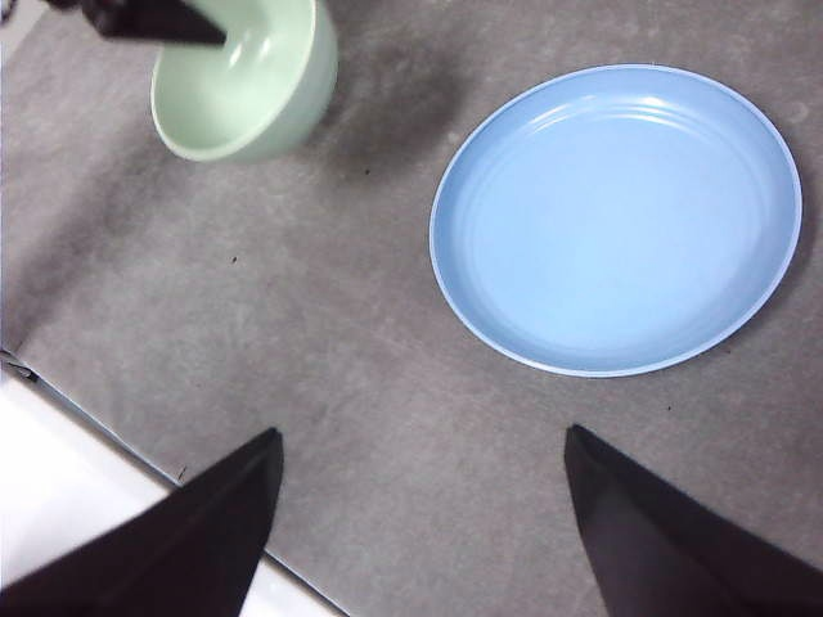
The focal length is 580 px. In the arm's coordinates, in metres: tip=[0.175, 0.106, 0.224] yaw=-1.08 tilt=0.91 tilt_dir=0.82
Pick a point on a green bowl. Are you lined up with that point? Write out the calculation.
Green bowl: pixel (244, 99)
Where the gripper would land if it went straight down: (576, 540)
Gap right in the picture: about -0.179 m
Gap up in the picture: about 0.277 m
Picture right, in the arm's axes = (cos(yaw), sin(yaw)) = (cos(-1.08), sin(-1.08)) = (0.471, -0.882)
Picture up, in the arm's axes = (-sin(yaw), cos(yaw)) = (0.882, 0.471)
Move = gap right * picture right + gap up * picture up = -0.179 * (0.471, -0.882) + 0.277 * (0.882, 0.471) = (0.160, 0.288) m
New position = tip + move = (0.175, 0.106) + (0.160, 0.288) = (0.335, 0.394) m
Distance to move = sqrt(0.160^2 + 0.288^2) = 0.329 m
Lined up (within 0.02 m)? 0.329 >= 0.02, so no
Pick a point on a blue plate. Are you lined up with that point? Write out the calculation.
Blue plate: pixel (615, 217)
Where the gripper would land if it went straight down: (576, 540)
Gap right in the picture: about 0.044 m
Gap up in the picture: about 0.178 m
Picture right, in the arm's axes = (cos(yaw), sin(yaw)) = (cos(-1.08), sin(-1.08)) = (0.471, -0.882)
Picture up, in the arm's axes = (-sin(yaw), cos(yaw)) = (0.882, 0.471)
Move = gap right * picture right + gap up * picture up = 0.044 * (0.471, -0.882) + 0.178 * (0.882, 0.471) = (0.178, 0.045) m
New position = tip + move = (0.175, 0.106) + (0.178, 0.045) = (0.353, 0.151) m
Distance to move = sqrt(0.178^2 + 0.045^2) = 0.184 m
Lined up (within 0.02 m)? 0.184 >= 0.02, so no
